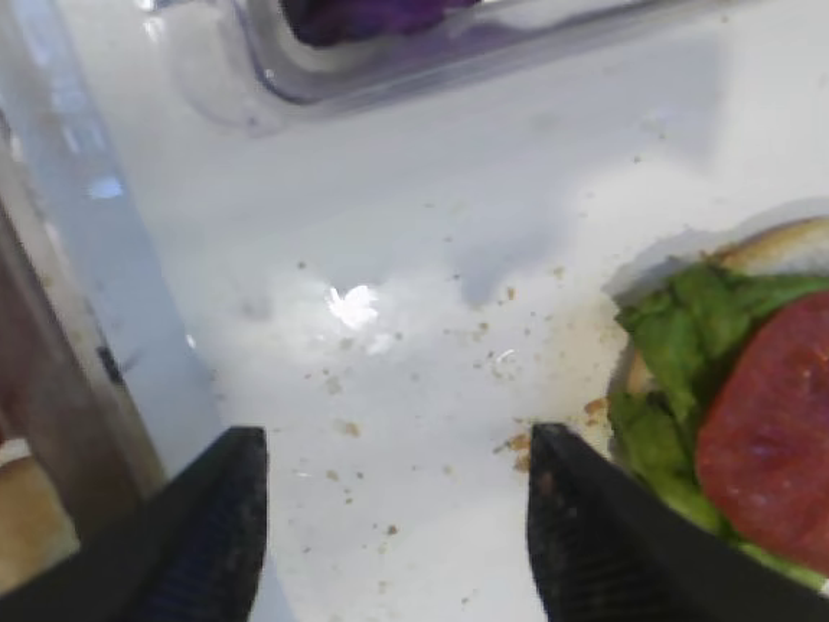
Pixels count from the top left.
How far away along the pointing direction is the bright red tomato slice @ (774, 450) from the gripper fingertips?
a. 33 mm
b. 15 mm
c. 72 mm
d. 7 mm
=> a
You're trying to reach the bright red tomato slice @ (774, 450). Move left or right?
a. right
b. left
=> a
